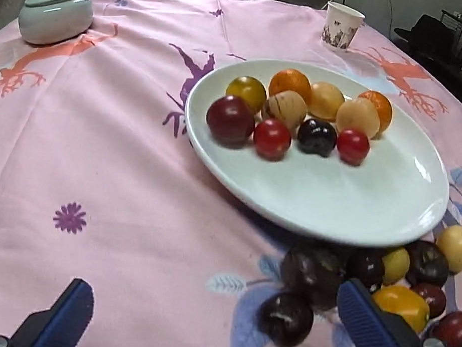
What depth does the camera see the yellow fruit at column 455, row 242 at? Answer in cm.
Answer:
18.7
Does the red tomato at column 271, row 136 surpass 2 centimeters in width?
Answer:
yes
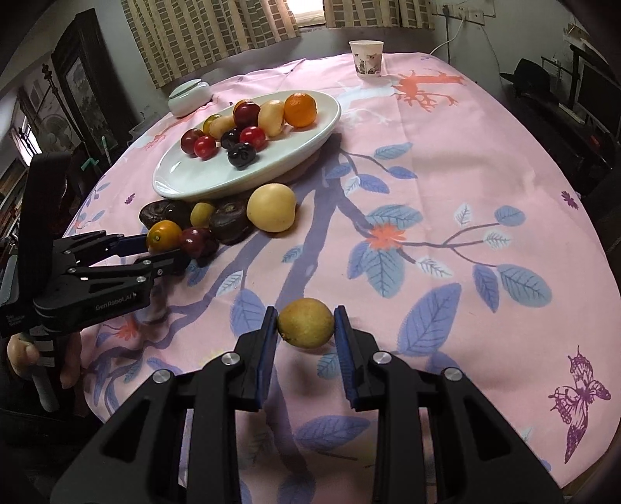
What depth does the camera see the paper cup at? Answer in cm.
Answer:
33.9
Does the tan fruit at column 270, row 210 surpass 1.8 centimeters in width?
Answer:
yes
